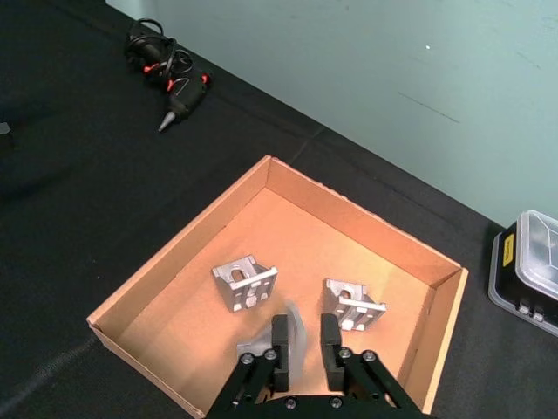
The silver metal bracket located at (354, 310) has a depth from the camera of 24.2 centimetres.
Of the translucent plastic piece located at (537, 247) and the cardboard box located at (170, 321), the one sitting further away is the translucent plastic piece.
